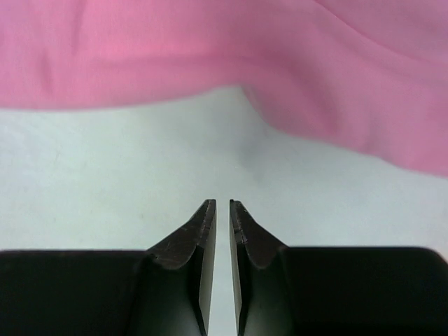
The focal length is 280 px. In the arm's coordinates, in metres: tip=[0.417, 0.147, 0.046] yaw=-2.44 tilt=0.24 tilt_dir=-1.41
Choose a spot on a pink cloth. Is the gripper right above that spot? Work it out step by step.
Pink cloth: pixel (348, 73)
Where the gripper would land: (214, 161)
Offset right in the picture ~ 0.077 m
Offset up in the picture ~ 0.054 m
Picture right, in the arm's axes = (cos(yaw), sin(yaw)) = (cos(-2.44), sin(-2.44)) = (-0.764, -0.645)
Picture up, in the arm's axes = (-sin(yaw), cos(yaw)) = (0.645, -0.764)
Move = offset right * picture right + offset up * picture up = 0.077 * (-0.764, -0.645) + 0.054 * (0.645, -0.764) = (-0.024, -0.091) m
New position = tip + move = (0.417, 0.147) + (-0.024, -0.091) = (0.393, 0.056) m
Length of the move = sqrt((-0.024)**2 + (-0.091)**2) = 0.094 m
Lined up (within 0.02 m)? 0.094 >= 0.02, so no
